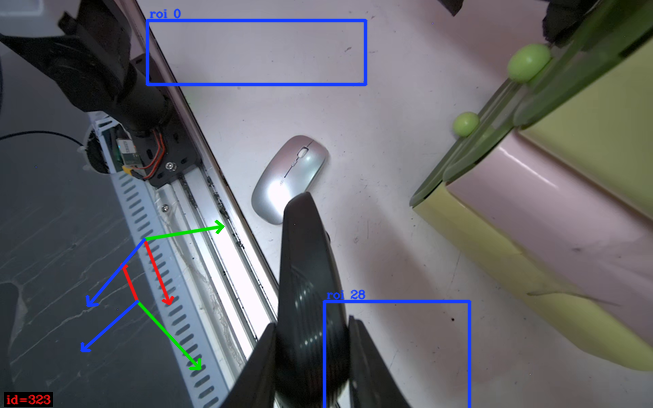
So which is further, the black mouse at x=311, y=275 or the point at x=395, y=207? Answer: the point at x=395, y=207
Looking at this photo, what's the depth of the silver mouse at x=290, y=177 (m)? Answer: approx. 0.268 metres
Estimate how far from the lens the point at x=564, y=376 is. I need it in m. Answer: approx. 0.223 metres
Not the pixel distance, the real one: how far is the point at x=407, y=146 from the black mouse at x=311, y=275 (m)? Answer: approx. 0.247 metres
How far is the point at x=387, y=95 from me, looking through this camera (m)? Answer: approx. 0.307 metres
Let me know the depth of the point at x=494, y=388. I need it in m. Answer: approx. 0.225 metres
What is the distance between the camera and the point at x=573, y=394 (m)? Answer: approx. 0.219 metres
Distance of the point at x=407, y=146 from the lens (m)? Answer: approx. 0.289 metres
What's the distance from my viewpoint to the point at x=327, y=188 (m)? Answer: approx. 0.285 metres
